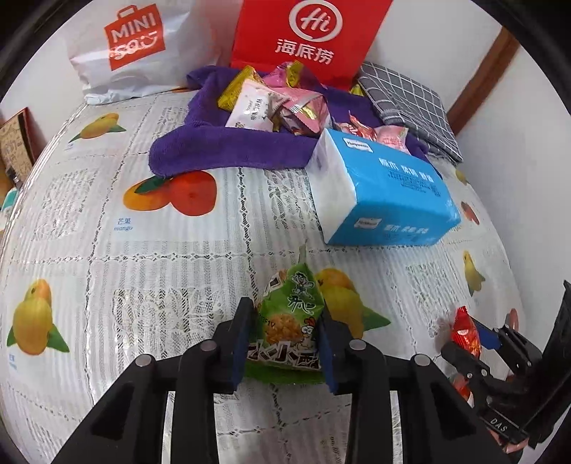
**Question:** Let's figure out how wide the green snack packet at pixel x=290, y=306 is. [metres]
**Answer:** 0.030m.

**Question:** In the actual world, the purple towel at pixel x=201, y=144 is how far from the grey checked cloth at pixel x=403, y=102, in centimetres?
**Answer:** 44.7cm.

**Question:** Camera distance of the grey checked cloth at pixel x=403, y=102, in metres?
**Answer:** 0.350m.

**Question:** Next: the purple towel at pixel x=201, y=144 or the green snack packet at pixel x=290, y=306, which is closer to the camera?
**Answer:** The green snack packet.

